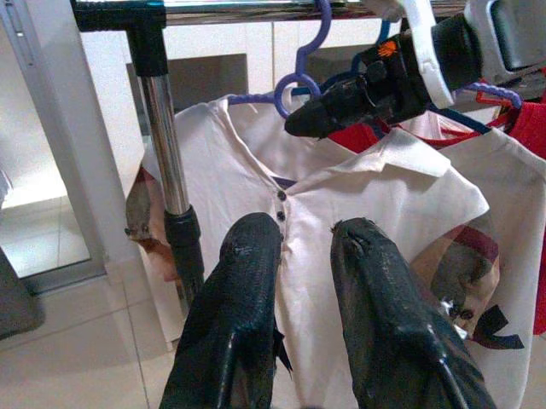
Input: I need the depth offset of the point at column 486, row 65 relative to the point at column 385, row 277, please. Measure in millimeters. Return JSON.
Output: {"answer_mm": 150}
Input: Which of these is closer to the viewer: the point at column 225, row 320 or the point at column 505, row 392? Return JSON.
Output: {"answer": "point at column 225, row 320"}
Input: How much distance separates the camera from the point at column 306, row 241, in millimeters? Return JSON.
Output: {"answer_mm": 358}
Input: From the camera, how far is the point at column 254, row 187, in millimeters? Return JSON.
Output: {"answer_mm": 361}
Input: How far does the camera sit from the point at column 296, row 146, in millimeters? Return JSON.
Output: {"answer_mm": 362}
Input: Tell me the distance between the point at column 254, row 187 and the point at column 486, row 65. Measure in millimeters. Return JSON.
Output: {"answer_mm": 224}
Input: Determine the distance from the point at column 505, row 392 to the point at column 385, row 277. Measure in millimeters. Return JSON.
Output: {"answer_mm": 450}
